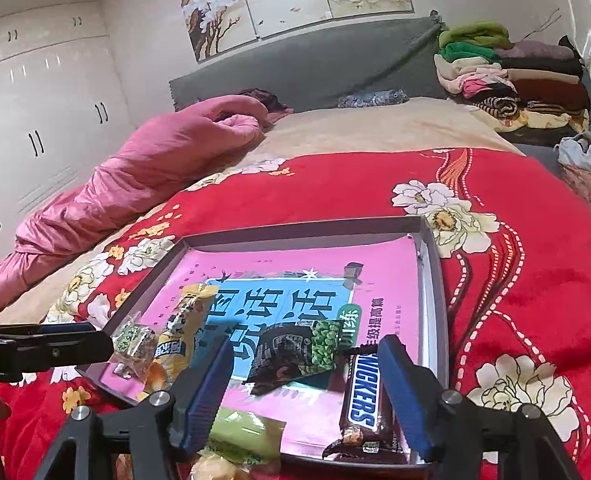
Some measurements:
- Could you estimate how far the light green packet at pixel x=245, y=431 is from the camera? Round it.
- 0.12 metres
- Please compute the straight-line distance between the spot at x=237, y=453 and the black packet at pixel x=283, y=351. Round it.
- 0.07 metres
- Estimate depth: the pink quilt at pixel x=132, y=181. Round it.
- 0.72 metres
